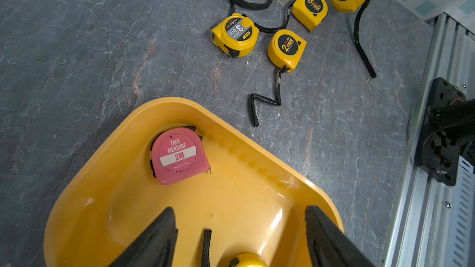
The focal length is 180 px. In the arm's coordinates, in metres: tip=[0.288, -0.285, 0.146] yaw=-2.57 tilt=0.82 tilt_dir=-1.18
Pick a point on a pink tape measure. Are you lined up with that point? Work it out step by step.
Pink tape measure: pixel (178, 154)
Going straight down, the gripper lands at: (218, 198)
Gap right in the picture ≈ -0.051 m
Gap up in the picture ≈ 0.047 m
Picture right, in the arm's axes = (cos(yaw), sin(yaw)) = (cos(-2.57), sin(-2.57)) = (-0.841, -0.541)
Picture up, in the arm's axes = (-sin(yaw), cos(yaw)) = (0.541, -0.841)
Move = gap right × picture right + gap up × picture up = -0.051 × (-0.841, -0.541) + 0.047 × (0.541, -0.841) = (0.068, -0.012) m
Target = tip + move = (0.288, -0.285) + (0.068, -0.012) = (0.356, -0.297) m
Distance to move = √(0.068² + (-0.012)²) = 0.069 m
Lined up (within 0.02 m)? 0.069 ≥ 0.02, so no
